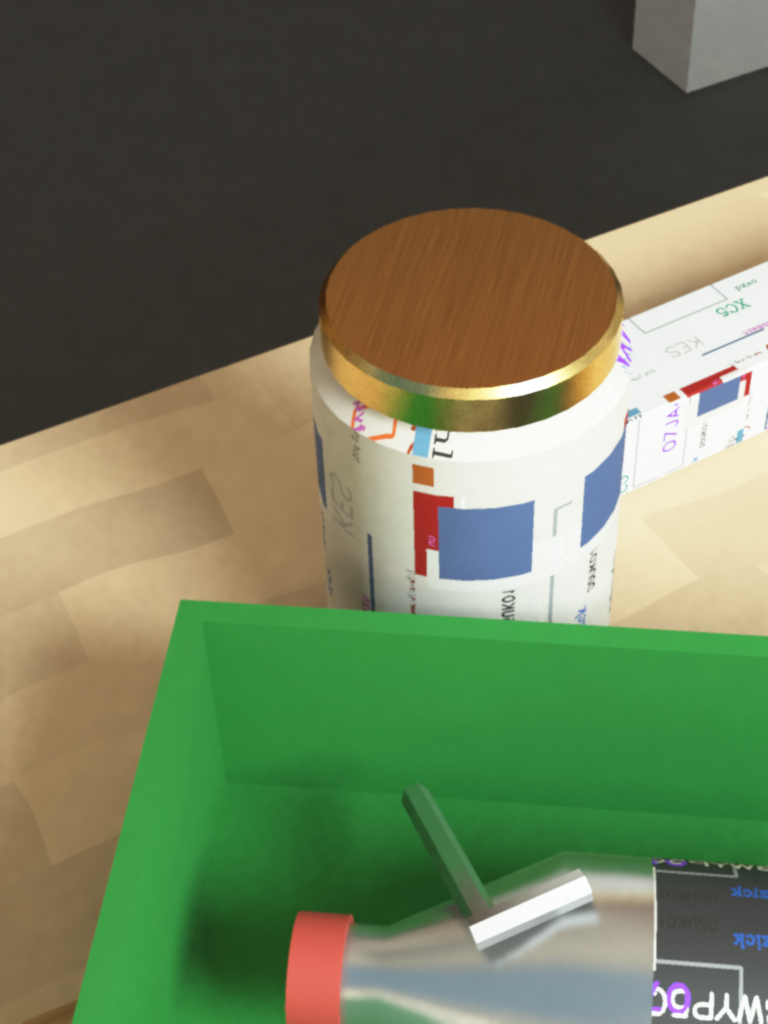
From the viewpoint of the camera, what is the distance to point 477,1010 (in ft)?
1.402

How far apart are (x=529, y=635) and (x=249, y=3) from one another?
6.931 ft

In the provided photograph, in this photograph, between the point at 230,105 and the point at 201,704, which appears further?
the point at 230,105

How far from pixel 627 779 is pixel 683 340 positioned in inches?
7.12

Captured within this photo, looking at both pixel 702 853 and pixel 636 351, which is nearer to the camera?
pixel 702 853

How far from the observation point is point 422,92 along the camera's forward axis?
228.9 cm

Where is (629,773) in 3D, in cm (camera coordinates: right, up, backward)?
(7.0, -7.5, -51.8)

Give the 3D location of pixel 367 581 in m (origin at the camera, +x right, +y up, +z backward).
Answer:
(-0.005, -0.020, -0.515)

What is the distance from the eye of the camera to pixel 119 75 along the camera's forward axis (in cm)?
233.8

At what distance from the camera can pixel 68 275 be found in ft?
6.695

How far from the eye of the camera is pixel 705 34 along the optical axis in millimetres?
2216

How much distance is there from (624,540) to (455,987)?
0.220m

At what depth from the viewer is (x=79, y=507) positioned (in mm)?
633

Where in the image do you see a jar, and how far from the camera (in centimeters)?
[471, 420], 46.1 centimeters

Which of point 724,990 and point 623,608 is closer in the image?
point 724,990

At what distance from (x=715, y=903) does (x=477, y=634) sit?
3.87 inches

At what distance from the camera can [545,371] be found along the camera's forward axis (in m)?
0.460

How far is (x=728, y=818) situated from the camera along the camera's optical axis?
0.528m
